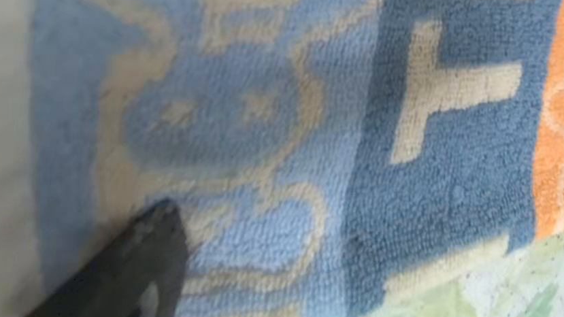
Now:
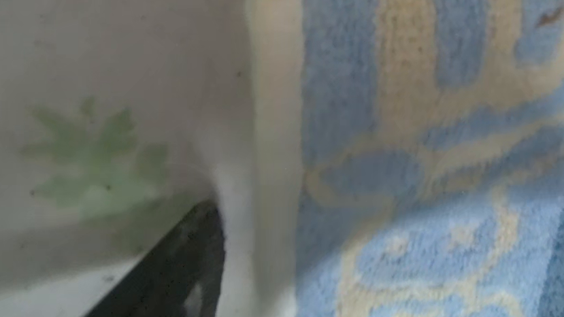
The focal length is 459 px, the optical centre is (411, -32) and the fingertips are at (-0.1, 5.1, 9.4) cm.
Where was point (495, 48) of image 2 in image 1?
out of view
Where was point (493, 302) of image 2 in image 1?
[293, 195]
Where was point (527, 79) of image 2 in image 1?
out of view
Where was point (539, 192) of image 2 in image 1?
[344, 57]
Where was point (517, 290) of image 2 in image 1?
[321, 180]
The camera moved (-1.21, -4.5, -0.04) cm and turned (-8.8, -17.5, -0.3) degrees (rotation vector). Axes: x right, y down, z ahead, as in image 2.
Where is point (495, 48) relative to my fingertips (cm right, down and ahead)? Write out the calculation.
Same point in image 1: out of view, so can't triangulate
Depth ≈ 7.9 cm
Right of the camera = (x − centre x) × depth ÷ focal length = (495 − 411) × 7.9 ÷ 459 = 1.4 cm
Down from the camera = (y − centre y) × depth ÷ focal length = (48 − (-32)) × 7.9 ÷ 459 = 1.4 cm
Offset = (right, down, depth) − fingertips = (1.4, 1.4, 7.9) − (-0.1, 5.1, 9.4) = (1.5, -3.7, -1.5) cm
If I closed now, would that point be between the fingertips? no
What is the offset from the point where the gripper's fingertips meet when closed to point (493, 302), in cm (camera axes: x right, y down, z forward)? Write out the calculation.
Same point in image 1: (293, 195)
Lens distortion: small
With the camera's turn undone = (293, 195) rotated by (8.8, 17.5, 0.3) degrees = (438, 107)
Parallax in y = 107 − 302 = -195 px
Pixels from centre = 107 − (-32) = 139 px
Depth = (focal length × move down − pixels from centre × move ahead) ÷ parallax = (459 × (-4.5) − 139 × (-0.04)) ÷ (-195) = (-2065.5 − (-5.56)) ÷ (-195) = -2059.94 ÷ (-195) = 10.6 cm
Right of the camera ≈ 1.9 cm
Down from the camera ≈ 7.2 cm
Offset = (right, down, depth) − fingertips = (1.9, 7.2, 10.6) − (-0.1, 5.1, 9.4) = (2.0, 2.1, 1.2) cm
If I closed now, would that point be between the fingertips? no
